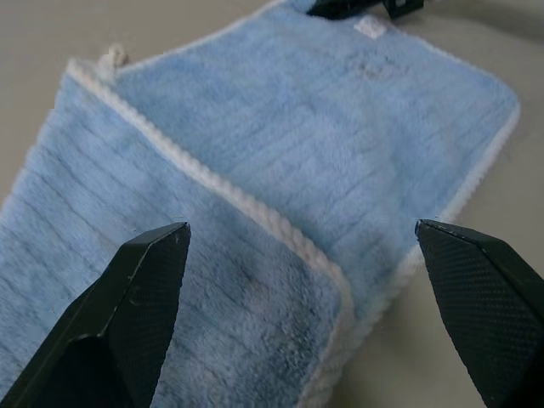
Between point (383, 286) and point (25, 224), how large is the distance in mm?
155

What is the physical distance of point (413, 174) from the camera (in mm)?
191

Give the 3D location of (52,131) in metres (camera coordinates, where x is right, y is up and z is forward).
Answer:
(-0.115, 0.039, 0.173)

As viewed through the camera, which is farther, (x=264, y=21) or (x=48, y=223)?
(x=264, y=21)

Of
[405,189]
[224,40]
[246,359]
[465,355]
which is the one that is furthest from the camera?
[224,40]

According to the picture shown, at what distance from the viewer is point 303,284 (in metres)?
0.14

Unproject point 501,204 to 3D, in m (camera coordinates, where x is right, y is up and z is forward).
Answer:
(0.132, 0.001, 0.190)

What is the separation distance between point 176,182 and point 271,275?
0.212ft

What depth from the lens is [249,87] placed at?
21.7 cm

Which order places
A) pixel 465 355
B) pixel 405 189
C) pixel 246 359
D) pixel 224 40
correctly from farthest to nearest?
1. pixel 224 40
2. pixel 405 189
3. pixel 246 359
4. pixel 465 355

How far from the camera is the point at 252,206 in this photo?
0.494 feet

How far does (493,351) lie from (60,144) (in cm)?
19.2

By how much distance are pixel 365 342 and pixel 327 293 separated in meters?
0.02

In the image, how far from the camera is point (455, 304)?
82 millimetres

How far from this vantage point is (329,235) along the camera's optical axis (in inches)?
6.09

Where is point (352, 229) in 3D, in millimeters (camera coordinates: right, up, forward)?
(38, -11, 159)

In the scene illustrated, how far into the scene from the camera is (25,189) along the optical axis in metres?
0.15

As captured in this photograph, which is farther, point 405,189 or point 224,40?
point 224,40

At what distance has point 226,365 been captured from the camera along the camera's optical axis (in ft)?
0.38

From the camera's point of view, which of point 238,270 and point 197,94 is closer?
point 238,270

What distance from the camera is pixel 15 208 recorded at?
146 millimetres

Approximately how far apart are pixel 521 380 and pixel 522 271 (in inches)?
0.79

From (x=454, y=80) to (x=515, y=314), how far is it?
24.8cm
